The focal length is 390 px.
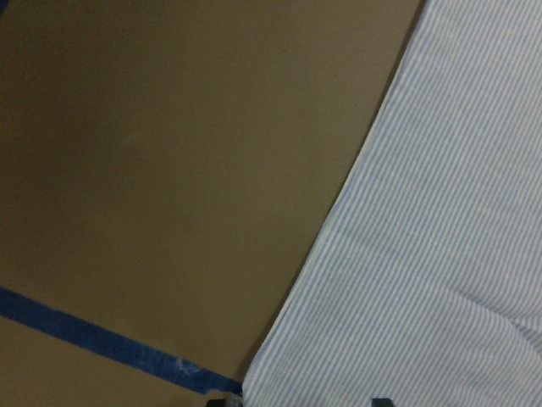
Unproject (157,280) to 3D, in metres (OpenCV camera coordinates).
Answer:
(-0.046, 0.030, 0.159)

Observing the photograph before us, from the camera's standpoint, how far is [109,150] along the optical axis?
0.509ft

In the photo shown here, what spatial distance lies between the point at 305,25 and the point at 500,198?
11.8cm

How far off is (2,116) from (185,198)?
0.244 feet

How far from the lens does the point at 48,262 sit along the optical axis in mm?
152

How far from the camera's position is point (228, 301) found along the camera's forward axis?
163 millimetres

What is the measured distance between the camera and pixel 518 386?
0.593ft

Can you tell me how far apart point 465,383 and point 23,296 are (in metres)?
0.190

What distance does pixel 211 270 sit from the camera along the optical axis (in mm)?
162

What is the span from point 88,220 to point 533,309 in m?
0.200

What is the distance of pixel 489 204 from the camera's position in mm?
181

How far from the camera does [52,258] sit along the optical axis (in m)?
0.152

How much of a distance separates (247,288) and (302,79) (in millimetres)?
91

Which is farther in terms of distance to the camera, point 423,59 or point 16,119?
point 423,59

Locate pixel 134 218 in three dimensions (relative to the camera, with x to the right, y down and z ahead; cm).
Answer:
(-5.5, 0.5, 15.7)

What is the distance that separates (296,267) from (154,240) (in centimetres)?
6.0

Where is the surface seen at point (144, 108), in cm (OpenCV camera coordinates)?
(-5.1, -3.9, 15.7)

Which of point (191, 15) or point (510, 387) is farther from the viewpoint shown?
point (510, 387)

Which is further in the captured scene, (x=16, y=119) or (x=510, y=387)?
(x=510, y=387)

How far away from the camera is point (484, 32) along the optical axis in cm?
18.1

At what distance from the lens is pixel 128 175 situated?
0.513ft
